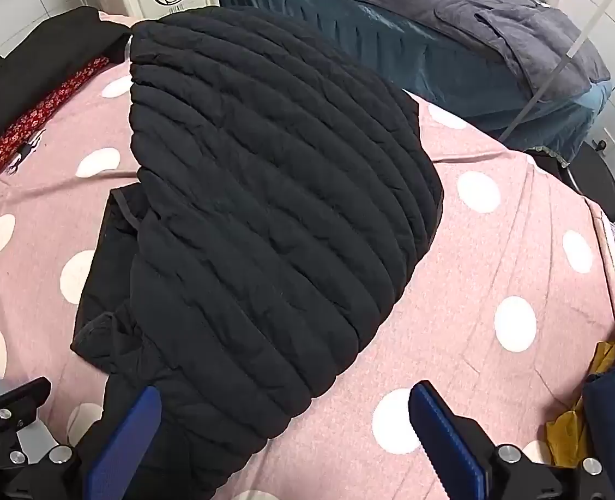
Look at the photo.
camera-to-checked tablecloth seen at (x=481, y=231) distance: can't see any checked tablecloth
